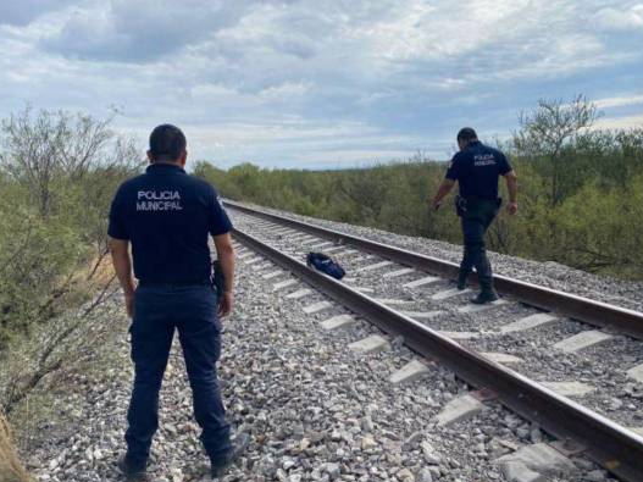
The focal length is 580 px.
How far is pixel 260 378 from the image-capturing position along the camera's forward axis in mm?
5309

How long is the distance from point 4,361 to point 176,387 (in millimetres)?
1869

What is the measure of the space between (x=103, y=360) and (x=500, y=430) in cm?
410

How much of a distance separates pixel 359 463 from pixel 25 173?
9.90 m

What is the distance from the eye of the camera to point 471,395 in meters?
4.61

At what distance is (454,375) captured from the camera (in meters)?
5.04

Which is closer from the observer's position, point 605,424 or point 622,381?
point 605,424

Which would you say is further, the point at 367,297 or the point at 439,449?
the point at 367,297

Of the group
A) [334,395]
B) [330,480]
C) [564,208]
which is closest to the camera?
[330,480]

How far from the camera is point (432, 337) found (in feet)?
18.4

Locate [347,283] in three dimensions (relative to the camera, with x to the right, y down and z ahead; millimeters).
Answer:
(407, 677, 9265)

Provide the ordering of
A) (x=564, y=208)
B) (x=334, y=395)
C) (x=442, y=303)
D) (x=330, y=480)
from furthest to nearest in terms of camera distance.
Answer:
(x=564, y=208) > (x=442, y=303) > (x=334, y=395) > (x=330, y=480)

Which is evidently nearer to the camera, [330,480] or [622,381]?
[330,480]

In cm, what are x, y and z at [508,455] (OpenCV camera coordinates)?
(120, 138, 373)

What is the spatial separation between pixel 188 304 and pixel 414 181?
21644 mm

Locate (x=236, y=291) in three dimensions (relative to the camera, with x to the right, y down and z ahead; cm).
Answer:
(-133, 78, 915)

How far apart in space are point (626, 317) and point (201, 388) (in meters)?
4.40

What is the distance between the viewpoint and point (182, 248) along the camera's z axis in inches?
146

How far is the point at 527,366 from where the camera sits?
528cm

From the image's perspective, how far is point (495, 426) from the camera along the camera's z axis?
414cm

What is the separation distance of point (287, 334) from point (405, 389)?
1.99 m

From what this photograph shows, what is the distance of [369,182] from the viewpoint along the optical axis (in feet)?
101

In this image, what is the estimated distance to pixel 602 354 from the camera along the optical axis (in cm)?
545
